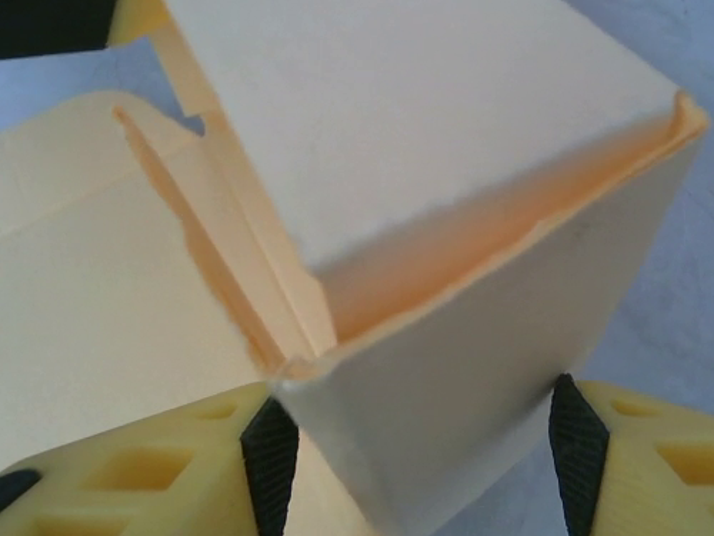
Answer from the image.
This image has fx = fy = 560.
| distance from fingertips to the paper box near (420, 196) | 5.1 cm |
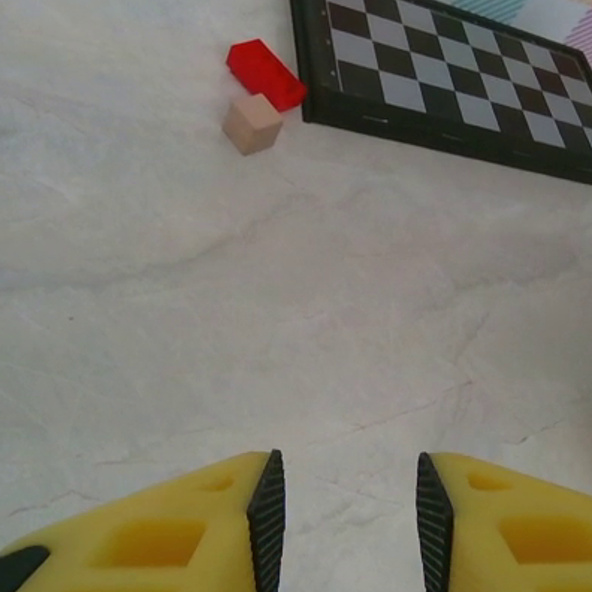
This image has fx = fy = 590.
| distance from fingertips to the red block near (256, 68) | 43.3 cm |
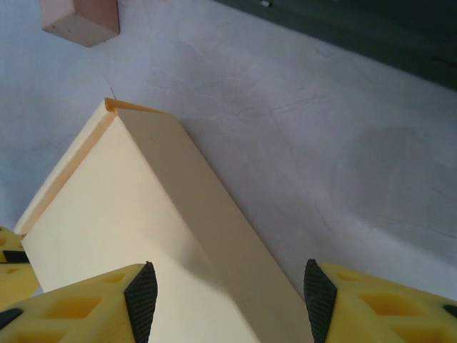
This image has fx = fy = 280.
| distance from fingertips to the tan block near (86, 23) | 15.1 cm |
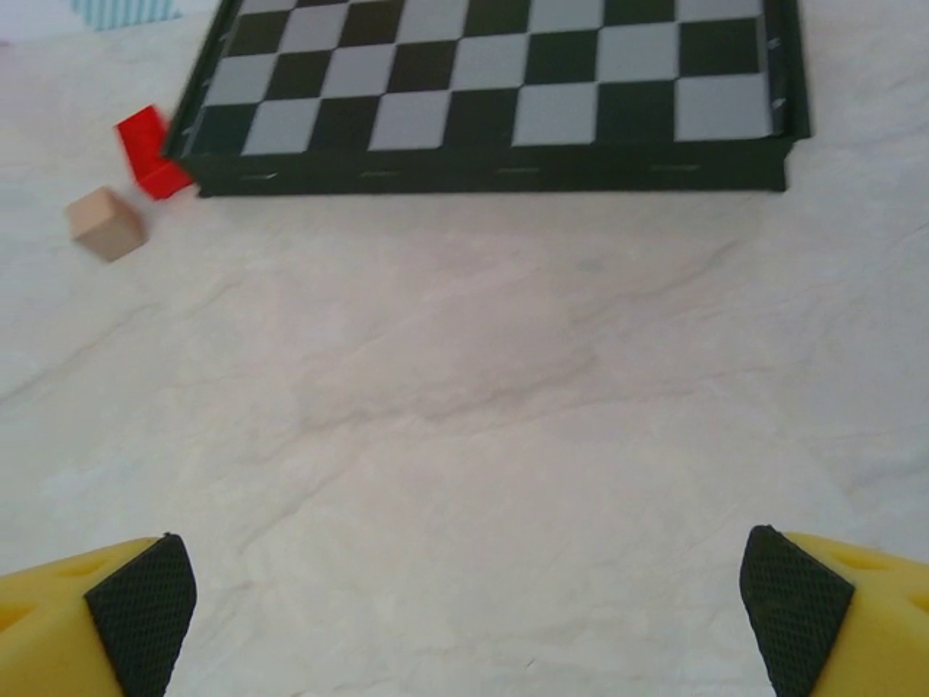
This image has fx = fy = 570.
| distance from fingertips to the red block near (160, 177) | 37.0 cm |
